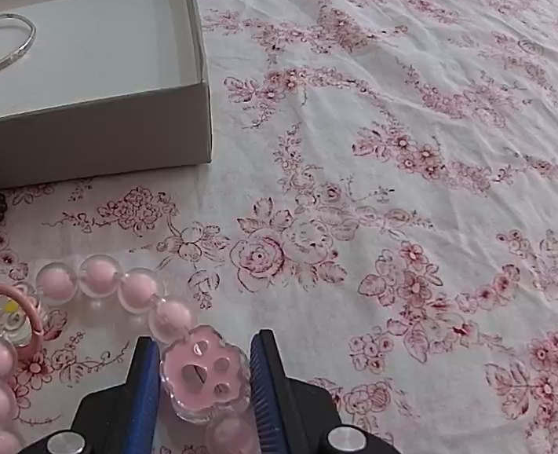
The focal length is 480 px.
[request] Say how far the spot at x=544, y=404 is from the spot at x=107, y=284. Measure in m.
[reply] 0.135 metres
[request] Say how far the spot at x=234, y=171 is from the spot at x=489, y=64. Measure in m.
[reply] 0.165 metres
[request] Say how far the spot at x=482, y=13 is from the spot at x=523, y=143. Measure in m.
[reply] 0.142 metres
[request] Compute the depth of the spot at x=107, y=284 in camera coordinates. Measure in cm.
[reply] 13.4 centimetres
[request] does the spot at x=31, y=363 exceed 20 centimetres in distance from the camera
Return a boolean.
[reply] false
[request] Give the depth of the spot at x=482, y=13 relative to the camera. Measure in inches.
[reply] 11.4 inches
